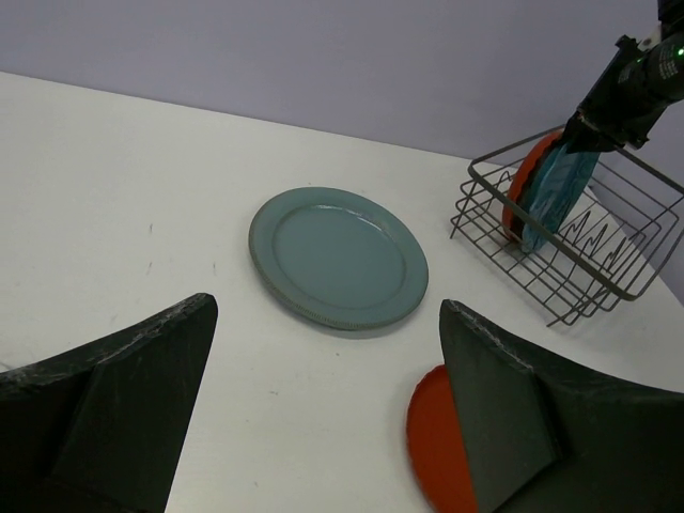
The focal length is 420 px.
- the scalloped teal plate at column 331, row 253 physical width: 8.5 inches
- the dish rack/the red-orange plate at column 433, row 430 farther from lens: The dish rack
